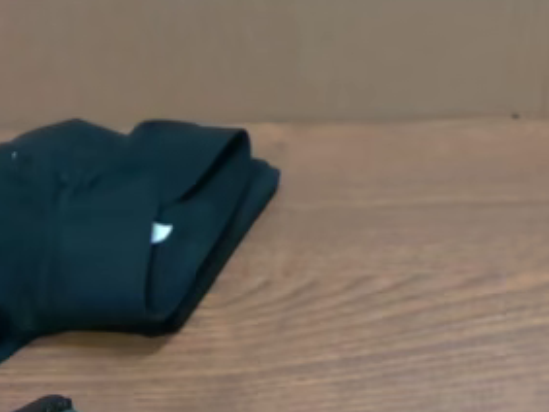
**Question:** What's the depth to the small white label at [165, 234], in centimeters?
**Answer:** about 41.6 cm

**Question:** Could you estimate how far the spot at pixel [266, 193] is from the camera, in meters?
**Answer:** about 0.483 m

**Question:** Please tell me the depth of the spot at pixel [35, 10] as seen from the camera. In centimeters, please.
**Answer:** about 61.9 cm

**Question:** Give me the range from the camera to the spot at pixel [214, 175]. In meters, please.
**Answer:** about 0.462 m

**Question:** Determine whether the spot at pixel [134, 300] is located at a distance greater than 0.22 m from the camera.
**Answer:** yes

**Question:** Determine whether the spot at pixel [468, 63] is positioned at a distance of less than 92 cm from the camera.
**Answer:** yes

